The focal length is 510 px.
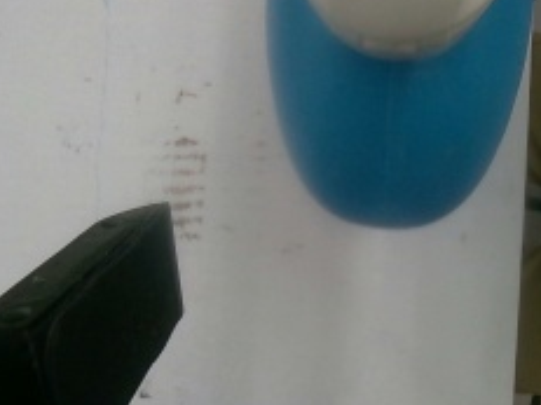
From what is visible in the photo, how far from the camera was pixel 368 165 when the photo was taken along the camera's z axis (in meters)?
0.102

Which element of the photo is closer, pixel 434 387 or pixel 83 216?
pixel 434 387

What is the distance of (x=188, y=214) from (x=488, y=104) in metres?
0.297

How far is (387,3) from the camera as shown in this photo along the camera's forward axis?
79mm

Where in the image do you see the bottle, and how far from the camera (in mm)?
[399, 129], 94 mm

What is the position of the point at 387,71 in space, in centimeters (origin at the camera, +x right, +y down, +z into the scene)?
(2.1, -2.3, 8.8)

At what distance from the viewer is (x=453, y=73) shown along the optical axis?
0.286 ft

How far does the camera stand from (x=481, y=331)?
33.3 centimetres

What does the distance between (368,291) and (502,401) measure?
11.9 centimetres

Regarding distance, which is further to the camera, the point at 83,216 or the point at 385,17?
the point at 83,216

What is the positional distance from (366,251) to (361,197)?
0.244m

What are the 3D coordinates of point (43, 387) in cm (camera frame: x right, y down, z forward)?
(-2.7, 2.2, 6.7)

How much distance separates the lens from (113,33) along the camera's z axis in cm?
38.4

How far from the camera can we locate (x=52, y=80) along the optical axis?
0.393 metres

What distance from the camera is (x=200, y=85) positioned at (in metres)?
0.371

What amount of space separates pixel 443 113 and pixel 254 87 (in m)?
0.283

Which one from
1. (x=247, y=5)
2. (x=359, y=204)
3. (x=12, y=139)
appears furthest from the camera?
(x=12, y=139)

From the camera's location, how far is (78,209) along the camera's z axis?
388 millimetres
